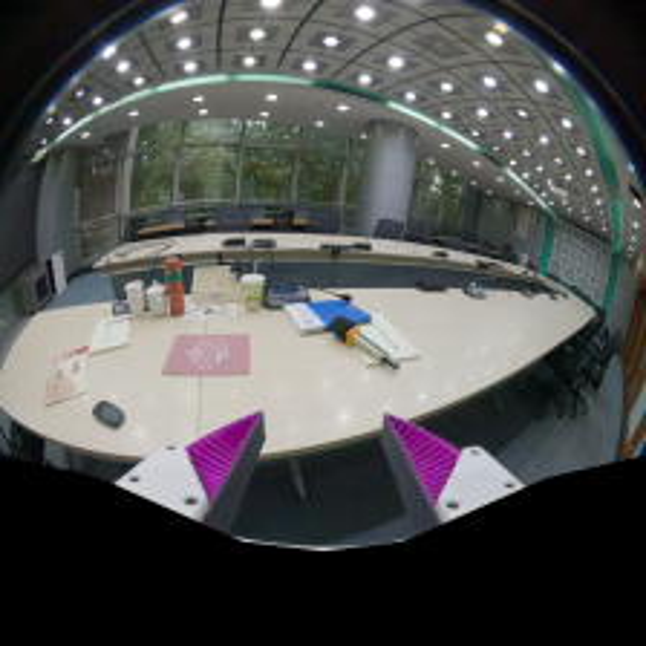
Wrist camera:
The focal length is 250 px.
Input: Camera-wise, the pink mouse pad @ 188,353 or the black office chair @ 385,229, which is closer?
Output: The pink mouse pad
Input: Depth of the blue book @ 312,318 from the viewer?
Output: 930 mm
